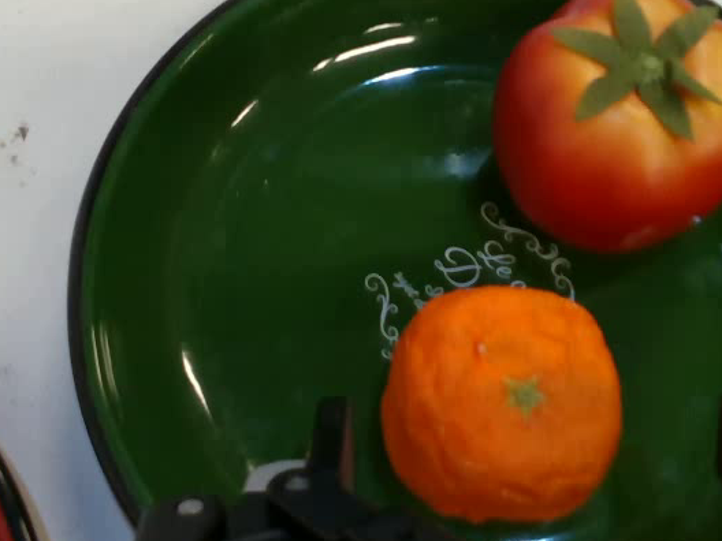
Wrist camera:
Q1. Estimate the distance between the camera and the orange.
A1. Approximately 19.5cm.

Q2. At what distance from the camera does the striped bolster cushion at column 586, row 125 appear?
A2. Not in frame.

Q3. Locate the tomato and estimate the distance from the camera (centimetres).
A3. column 629, row 108, 20.7cm

